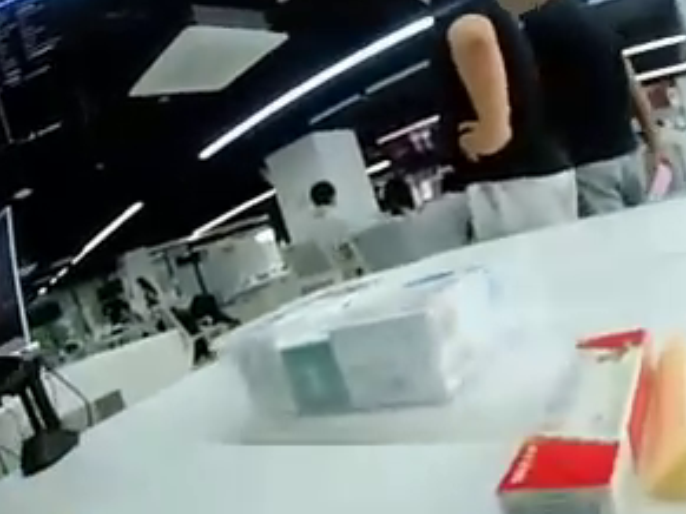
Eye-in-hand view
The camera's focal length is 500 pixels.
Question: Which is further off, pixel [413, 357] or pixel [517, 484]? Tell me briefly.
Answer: Between pixel [413, 357] and pixel [517, 484], the greater distance from the camera belongs to pixel [413, 357].

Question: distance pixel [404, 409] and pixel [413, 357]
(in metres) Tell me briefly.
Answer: The segment joining pixel [404, 409] and pixel [413, 357] has a length of 0.04 m.

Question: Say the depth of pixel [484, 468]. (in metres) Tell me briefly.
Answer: The distance between the lens and pixel [484, 468] is 0.23 m.

